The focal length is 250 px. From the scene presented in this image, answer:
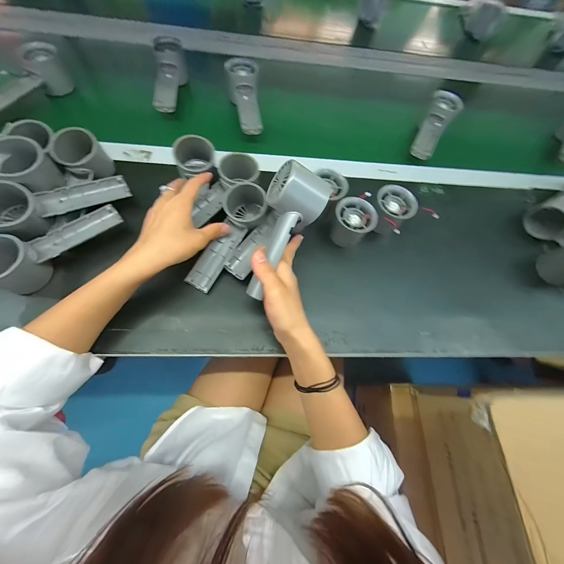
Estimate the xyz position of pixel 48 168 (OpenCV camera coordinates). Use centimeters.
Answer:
(-30.3, -14.7, 32.4)

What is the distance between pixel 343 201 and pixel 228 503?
14.67 inches

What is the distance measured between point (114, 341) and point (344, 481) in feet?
1.006

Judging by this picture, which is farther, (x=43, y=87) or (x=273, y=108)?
(x=273, y=108)

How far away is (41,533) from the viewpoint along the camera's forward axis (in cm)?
18.4

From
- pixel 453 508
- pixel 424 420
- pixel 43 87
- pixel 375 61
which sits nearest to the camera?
pixel 43 87

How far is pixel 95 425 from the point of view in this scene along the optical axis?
1.973 feet

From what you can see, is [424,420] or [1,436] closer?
[1,436]

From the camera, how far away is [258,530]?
22.4 cm

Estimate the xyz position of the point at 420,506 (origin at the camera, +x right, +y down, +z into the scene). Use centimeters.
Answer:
(30.6, 49.3, 54.8)

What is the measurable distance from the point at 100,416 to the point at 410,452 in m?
0.754

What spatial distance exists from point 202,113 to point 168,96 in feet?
0.477

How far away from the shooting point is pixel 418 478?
565 millimetres

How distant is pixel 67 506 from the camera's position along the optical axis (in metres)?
0.198

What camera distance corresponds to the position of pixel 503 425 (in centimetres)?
41.0

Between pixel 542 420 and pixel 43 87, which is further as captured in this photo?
pixel 43 87

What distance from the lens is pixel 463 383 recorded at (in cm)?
49.6

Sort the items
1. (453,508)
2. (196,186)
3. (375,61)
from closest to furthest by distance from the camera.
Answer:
1. (196,186)
2. (453,508)
3. (375,61)

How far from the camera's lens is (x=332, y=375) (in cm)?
27.6

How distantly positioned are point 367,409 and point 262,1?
1.098 metres

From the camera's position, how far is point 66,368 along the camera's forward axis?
251 millimetres

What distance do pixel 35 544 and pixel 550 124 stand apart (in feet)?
3.381

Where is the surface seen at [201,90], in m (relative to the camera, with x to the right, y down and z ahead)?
(-0.178, -0.421, 0.546)
